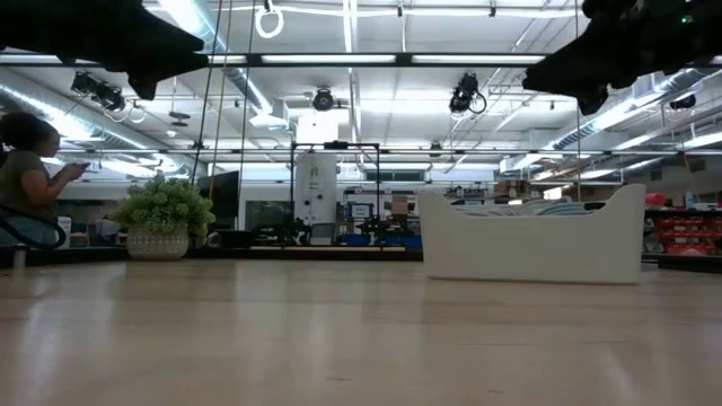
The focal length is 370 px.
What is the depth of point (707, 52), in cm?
34.7
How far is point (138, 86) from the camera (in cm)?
44.6
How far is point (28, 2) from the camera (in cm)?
35.7
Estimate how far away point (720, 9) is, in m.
0.329
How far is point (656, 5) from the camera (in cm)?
28.4
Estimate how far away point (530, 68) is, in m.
0.378
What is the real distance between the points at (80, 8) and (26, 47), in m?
0.130
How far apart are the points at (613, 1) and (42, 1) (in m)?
0.564
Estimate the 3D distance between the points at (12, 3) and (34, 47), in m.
0.040
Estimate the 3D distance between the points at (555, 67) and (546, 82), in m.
0.033
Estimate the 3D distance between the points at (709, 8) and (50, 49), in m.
0.635
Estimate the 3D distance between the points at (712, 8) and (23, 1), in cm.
64.4
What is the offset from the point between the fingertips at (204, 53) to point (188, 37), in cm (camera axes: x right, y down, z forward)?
-0.6, -0.7, -2.4
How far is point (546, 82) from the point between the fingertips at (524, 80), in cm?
2.7
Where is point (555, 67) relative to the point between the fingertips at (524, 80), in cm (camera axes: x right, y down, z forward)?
1.9, -0.5, -2.7
